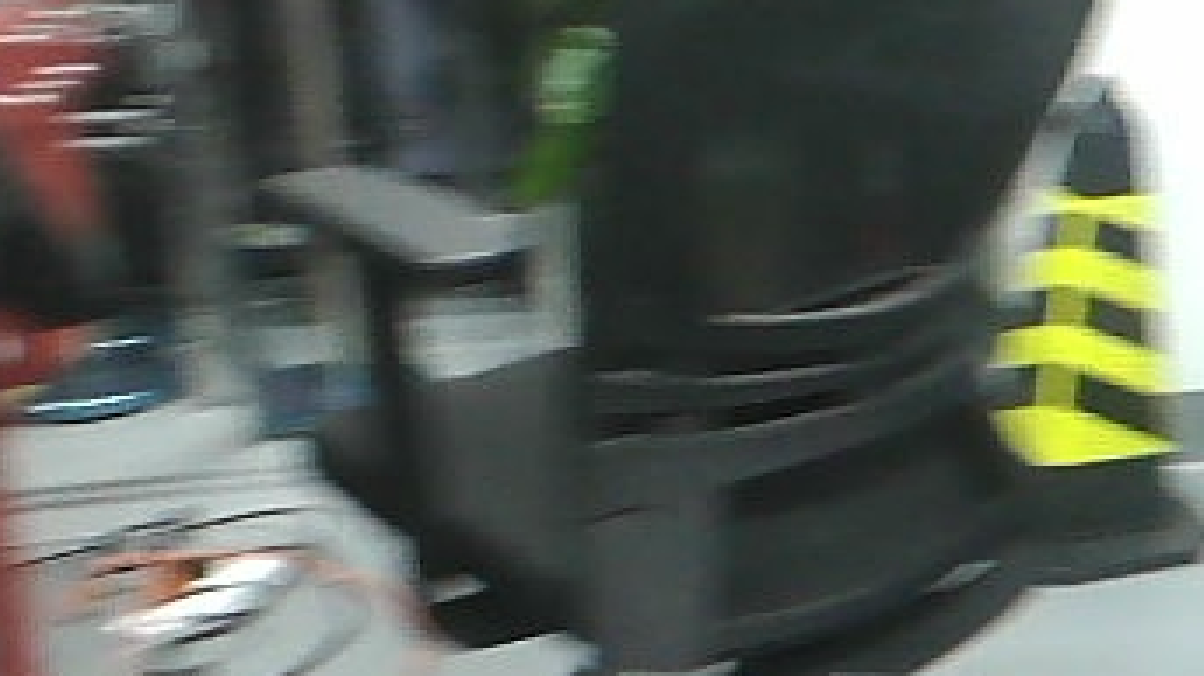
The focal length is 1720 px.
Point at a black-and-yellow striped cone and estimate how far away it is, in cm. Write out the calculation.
Location: (1083, 345)
Edges: (1060, 191), (1119, 575)
Apparent span = sqrt((1119 - 1060)^2 + (575 - 191)^2) = 389 px
Actual span: about 49.4 cm
Depth = focal length * actual span / apparent span = 1720 * 49.4 / 389 = 218.4 cm
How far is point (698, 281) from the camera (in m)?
1.175
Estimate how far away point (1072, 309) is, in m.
2.149
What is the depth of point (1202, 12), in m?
2.252
